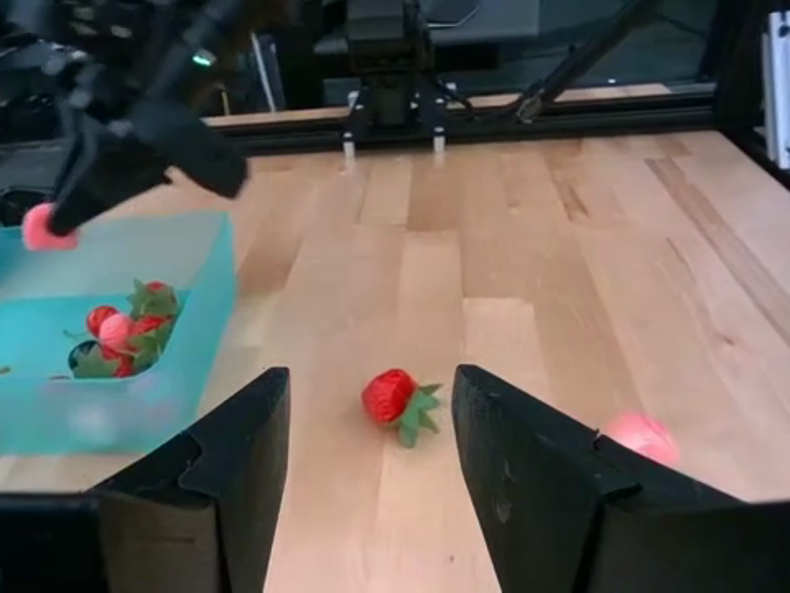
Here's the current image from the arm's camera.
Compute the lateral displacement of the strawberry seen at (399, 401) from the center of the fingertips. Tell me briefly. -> Should be 3.2 centimetres to the right.
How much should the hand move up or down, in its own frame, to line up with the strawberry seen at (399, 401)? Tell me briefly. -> Looks like 9.7 centimetres down.
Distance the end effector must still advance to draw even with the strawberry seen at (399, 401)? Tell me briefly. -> Close to 16.2 centimetres.
